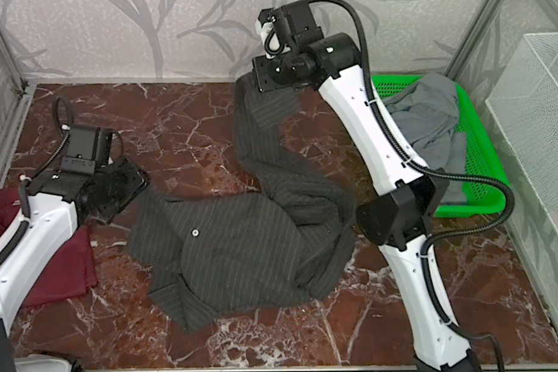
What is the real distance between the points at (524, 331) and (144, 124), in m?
0.909
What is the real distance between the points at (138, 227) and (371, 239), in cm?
43.6
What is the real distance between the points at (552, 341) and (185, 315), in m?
0.678
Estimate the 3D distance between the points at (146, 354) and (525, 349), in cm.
68.7
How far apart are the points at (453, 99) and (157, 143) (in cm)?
72.4
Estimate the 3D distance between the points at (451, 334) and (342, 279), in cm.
25.9
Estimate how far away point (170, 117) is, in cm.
117.1
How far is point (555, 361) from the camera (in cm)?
80.6
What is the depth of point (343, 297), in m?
0.877
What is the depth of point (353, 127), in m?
0.650
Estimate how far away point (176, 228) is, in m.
0.871
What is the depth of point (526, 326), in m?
0.846
